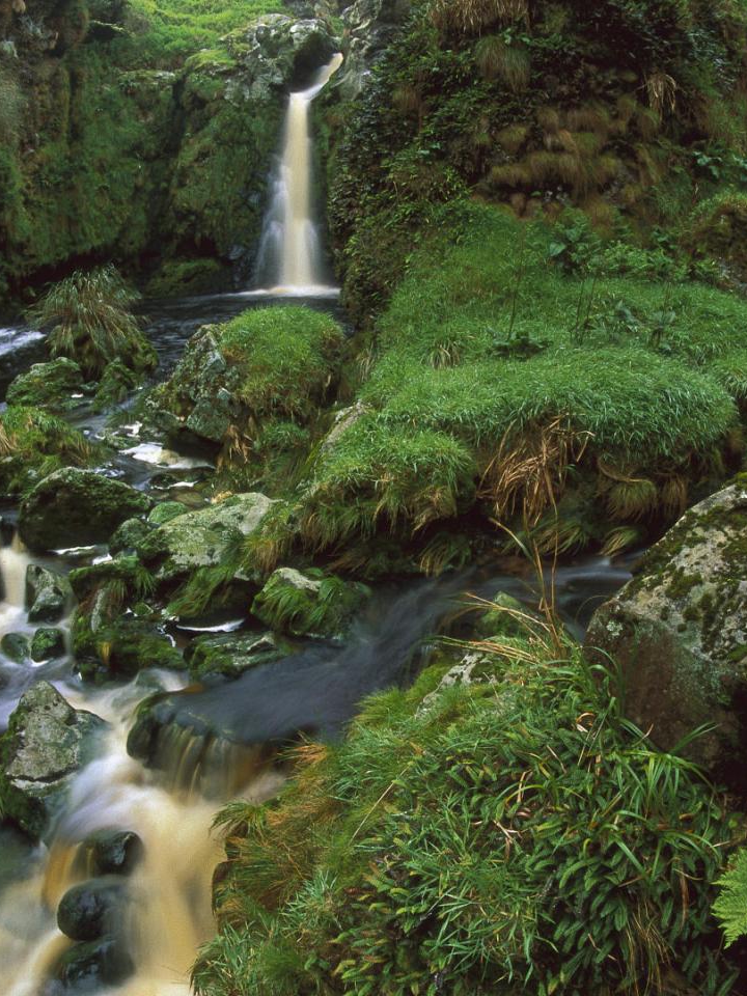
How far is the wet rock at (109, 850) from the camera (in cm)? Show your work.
Endpoints: (83, 846), (142, 846)
Physical size ≈ 29.7 cm
Size in the image = 142 - 83 = 59 px
Focal length ≈ 920 px
Depth = focal length * physical size / size in the image = 920 * 29.7 / 59 = 463.1 cm
